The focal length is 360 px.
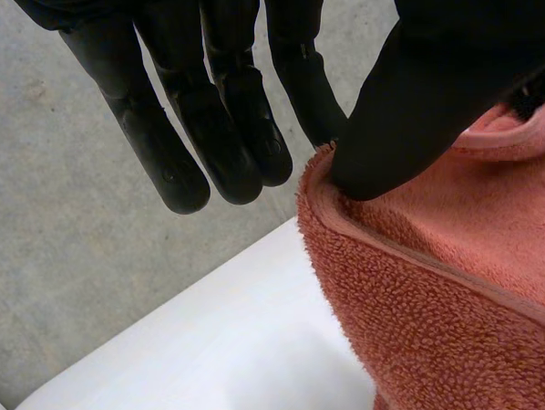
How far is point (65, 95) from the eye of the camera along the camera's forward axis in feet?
1.928

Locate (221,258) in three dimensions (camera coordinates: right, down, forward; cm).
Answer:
(-9.7, 10.3, 68.8)

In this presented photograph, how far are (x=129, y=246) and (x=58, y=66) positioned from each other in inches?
12.42

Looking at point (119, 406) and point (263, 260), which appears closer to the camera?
point (119, 406)

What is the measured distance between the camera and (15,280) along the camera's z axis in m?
0.590

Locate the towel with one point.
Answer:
(462, 287)

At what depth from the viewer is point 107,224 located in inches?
24.60

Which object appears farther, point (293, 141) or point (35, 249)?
point (293, 141)

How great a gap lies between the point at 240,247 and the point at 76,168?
31.7 cm

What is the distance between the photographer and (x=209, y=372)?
1.249ft

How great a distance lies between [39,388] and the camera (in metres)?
0.607

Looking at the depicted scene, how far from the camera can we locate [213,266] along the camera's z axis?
684 mm

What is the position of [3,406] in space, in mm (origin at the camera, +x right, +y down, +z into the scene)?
(-438, 328, 587)

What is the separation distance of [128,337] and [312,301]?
36.1 centimetres

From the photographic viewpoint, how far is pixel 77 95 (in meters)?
0.592

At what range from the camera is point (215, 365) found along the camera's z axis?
1.265ft

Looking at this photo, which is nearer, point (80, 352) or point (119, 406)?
point (119, 406)

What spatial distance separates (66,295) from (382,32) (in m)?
0.797
